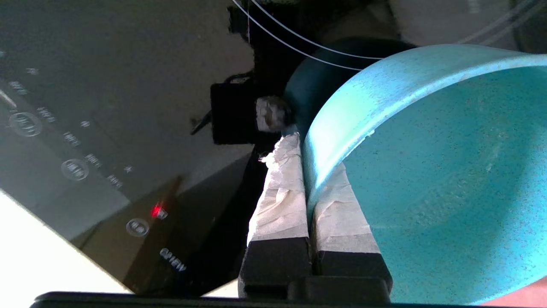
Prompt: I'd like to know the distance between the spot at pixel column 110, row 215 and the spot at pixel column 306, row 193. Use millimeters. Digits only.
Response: 145

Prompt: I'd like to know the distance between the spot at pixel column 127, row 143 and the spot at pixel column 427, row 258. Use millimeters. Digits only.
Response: 194

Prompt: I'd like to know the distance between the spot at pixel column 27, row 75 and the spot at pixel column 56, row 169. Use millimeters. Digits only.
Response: 55

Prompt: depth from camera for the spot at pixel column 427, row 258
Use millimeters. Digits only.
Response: 168

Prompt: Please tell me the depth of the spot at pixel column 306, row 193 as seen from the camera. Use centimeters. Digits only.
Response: 10.3

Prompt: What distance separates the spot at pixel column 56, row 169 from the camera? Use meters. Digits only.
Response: 0.167

